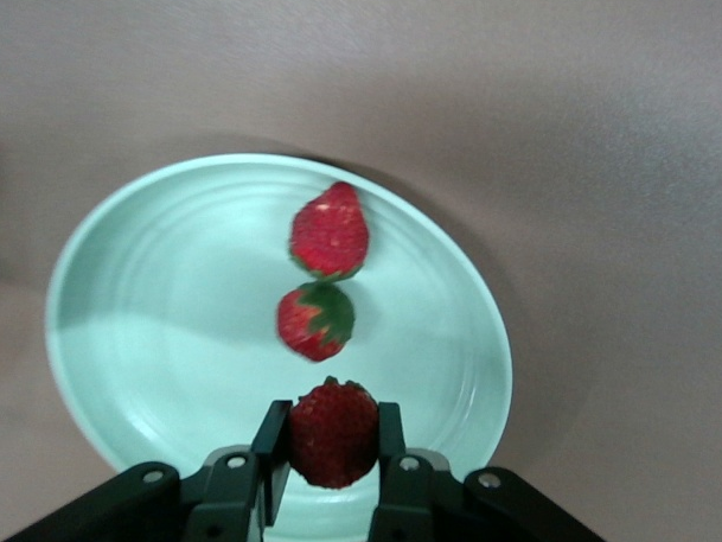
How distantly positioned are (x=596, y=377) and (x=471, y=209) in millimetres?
102

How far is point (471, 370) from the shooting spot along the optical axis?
7.91 inches

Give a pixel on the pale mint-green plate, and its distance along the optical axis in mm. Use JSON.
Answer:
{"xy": [159, 316], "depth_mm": 215}

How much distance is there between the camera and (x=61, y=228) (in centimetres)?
20.8

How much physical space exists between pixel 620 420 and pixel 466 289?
0.113 metres

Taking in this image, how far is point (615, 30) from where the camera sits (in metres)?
0.156

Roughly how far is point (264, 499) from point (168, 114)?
5.77 inches

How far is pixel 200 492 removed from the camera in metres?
0.111

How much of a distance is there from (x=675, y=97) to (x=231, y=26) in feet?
0.533

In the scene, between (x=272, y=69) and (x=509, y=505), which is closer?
(x=509, y=505)

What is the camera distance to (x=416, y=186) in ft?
0.605

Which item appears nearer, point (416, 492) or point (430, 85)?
point (416, 492)

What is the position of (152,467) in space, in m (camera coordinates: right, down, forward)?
(-0.050, 0.048, 0.110)

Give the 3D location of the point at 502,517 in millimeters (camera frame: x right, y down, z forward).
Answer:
(30, 53, 98)

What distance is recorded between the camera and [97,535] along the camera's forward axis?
0.091 metres

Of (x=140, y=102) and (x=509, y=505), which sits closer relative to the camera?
(x=509, y=505)

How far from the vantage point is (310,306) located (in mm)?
178

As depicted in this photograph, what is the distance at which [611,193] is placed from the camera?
0.584 ft
